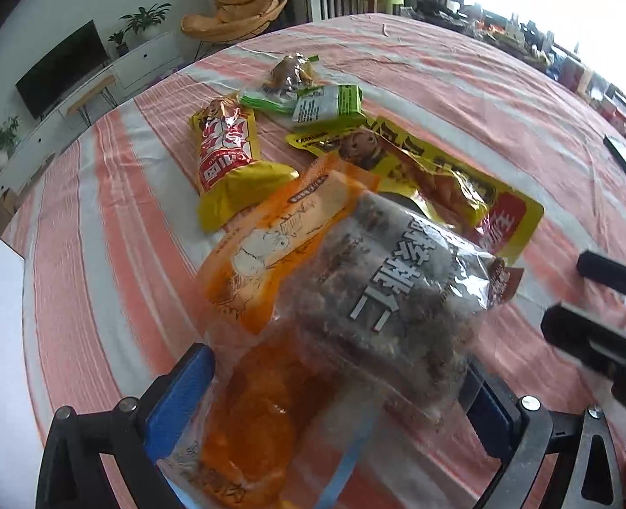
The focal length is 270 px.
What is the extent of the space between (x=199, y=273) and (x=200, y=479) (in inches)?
4.01

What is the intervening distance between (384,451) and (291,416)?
0.043 metres

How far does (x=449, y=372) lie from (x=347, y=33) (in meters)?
0.489

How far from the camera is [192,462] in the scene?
8.6 centimetres

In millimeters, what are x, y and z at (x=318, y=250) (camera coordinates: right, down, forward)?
(2, -1, 108)

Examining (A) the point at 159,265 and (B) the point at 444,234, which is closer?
(B) the point at 444,234

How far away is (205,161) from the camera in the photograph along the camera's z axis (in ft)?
0.511

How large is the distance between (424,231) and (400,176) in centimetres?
6.3

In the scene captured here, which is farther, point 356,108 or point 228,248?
point 356,108

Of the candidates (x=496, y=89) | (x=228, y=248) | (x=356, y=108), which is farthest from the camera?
(x=496, y=89)

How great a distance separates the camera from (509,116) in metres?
0.196

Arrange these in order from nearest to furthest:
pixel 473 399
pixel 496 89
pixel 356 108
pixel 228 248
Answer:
pixel 473 399
pixel 228 248
pixel 356 108
pixel 496 89

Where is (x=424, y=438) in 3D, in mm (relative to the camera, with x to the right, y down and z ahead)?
(46, 77, 88)

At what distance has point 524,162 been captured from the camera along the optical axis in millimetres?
162

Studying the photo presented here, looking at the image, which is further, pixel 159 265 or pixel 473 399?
pixel 159 265

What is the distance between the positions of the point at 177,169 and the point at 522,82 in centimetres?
45.2

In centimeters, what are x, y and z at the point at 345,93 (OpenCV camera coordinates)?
(2.5, -13.1, 19.2)

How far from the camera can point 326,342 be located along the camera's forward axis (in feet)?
0.295

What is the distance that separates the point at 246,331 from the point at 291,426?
0.041 metres

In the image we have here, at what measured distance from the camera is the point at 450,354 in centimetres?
7.6

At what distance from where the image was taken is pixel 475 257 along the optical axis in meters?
0.090

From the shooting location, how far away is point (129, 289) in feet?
0.459

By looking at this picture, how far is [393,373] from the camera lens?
80 millimetres
